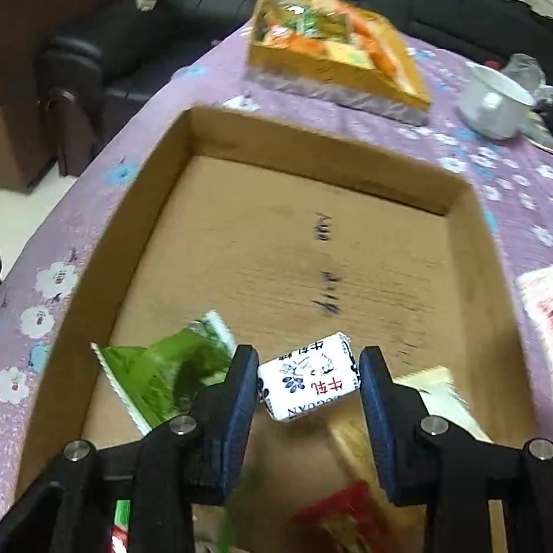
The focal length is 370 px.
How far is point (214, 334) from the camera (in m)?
0.151
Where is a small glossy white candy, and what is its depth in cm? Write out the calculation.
Position in the image: (308, 386)
Edges: (297, 349), (320, 406)
Size in pixels = √((320 - 297)² + (406 - 349)²) = 61 px
Real size ≈ 2.0 cm
Distance from the camera = focal length · real size / size in pixels = 370 · 2.0 / 61 = 12.1 cm
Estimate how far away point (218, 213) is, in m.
0.211
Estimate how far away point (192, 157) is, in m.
0.234
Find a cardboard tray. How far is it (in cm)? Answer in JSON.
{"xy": [468, 216], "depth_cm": 23.5}
